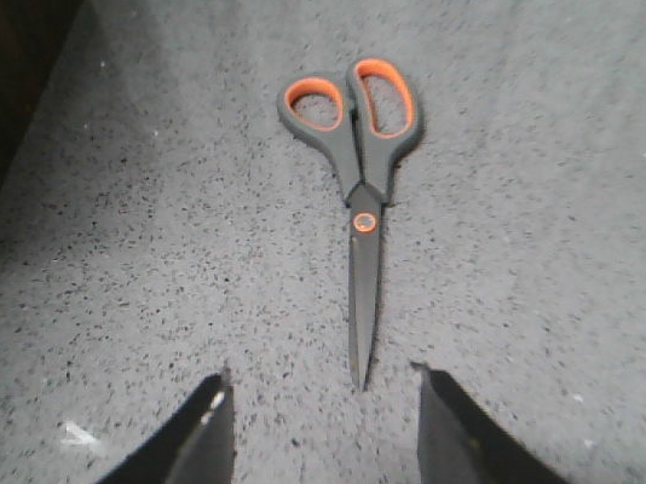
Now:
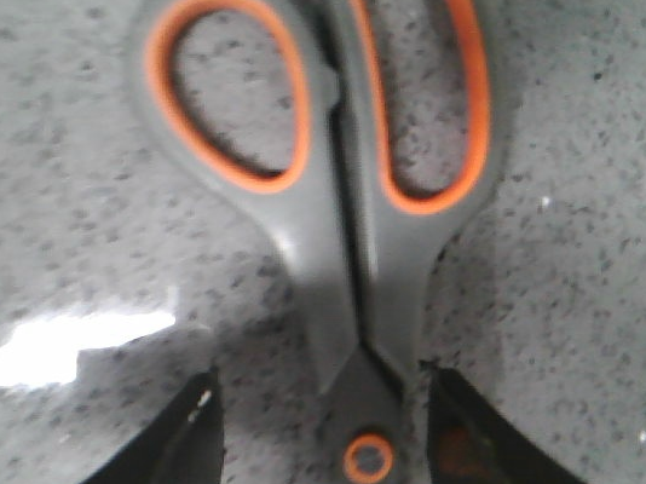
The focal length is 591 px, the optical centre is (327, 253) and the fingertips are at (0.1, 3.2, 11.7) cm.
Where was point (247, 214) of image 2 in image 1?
[317, 140]
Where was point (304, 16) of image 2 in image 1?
[342, 88]
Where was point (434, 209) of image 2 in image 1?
[392, 136]
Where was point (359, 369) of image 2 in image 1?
[361, 189]
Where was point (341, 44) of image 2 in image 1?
[355, 93]
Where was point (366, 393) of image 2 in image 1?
[364, 198]
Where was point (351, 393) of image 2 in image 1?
[357, 198]
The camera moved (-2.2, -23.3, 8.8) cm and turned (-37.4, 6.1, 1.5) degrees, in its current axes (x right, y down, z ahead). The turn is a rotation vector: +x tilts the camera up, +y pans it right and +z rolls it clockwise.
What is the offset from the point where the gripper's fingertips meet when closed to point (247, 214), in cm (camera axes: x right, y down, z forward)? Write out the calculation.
In image 1: (317, 140)
Lens distortion: small
Without the rotation = (317, 140) rotated by (37.4, -6.1, -1.5) degrees = (219, -412)
Disparity in y = -412 - 214 = -626 px
Pixels from centre = -412 - 253 = -665 px
Depth = (focal length × move down - pixels from centre × move ahead) / disparity = (591 × (-23.3) - (-665) × 8.8) / (-626) = (-13770.3 - (-5852)) / (-626) = -7918.3 / (-626) = 12.6 cm
Right of the camera = (x - centre x) × depth / focal length = (247 - 327) × 12.6 / 591 = -1.7 cm
Down from the camera = (y - centre y) × depth / focal length = (214 - 253) × 12.6 / 591 = -0.8 cm
From the fingertips = (right, down, depth) - fingertips = (-1.7, -0.8, 12.6) - (0.1, 3.2, 11.7) = (-1.8, -4.0, 0.9) cm
If I closed now, would that point be between the fingertips? no
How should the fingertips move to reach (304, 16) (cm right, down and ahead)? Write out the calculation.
In image 1: (342, 88)
Lens distortion: small
Without the rotation = (342, 88) rotated by (37.4, -6.1, -1.5) degrees = (252, -534)
Disparity in y = -534 - 16 = -550 px
Pixels from centre = -534 - 253 = -787 px
Depth = (focal length × move down - pixels from centre × move ahead) / disparity = (591 × (-23.3) - (-787) × 8.8) / (-550) = (-13770.3 - (-6925.6)) / (-550) = -6844.7 / (-550) = 12.4 cm
Right of the camera = (x - centre x) × depth / focal length = (304 - 327) × 12.4 / 591 = -0.5 cm
Down from the camera = (y - centre y) × depth / focal length = (16 - 253) × 12.4 / 591 = -5.0 cm
From the fingertips = (right, down, depth) - fingertips = (-0.5, -5.0, 12.4) - (0.1, 3.2, 11.7) = (-0.6, -8.2, 0.7) cm
If I closed now, would that point be between the fingertips? no
